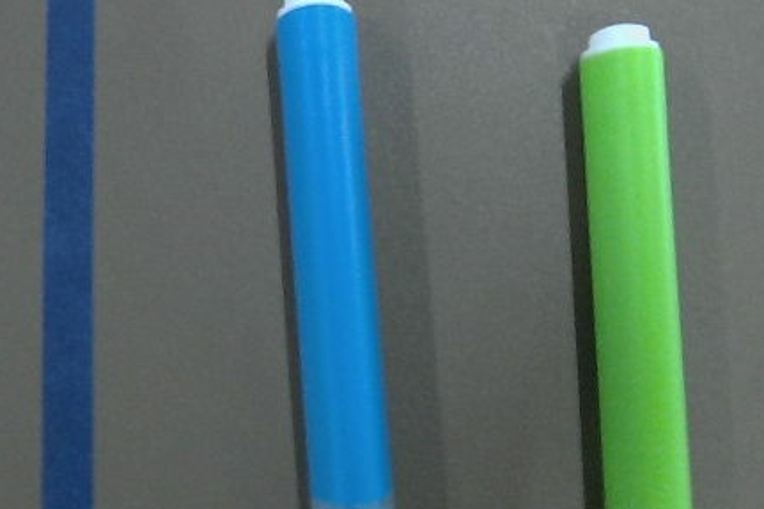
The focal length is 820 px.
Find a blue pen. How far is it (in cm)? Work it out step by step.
Pixel: (332, 247)
Edges: (296, 298), (374, 292)
Size in the image = √((374 − 296)² + (298 − 292)²) = 78 px
Physical size ≈ 1.5 cm
Distance from the camera = focal length × physical size / size in the image = 820 × 1.5 / 78 = 15.8 cm
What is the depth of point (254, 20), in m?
0.172
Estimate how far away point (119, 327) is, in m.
0.163
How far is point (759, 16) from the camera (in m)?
0.171
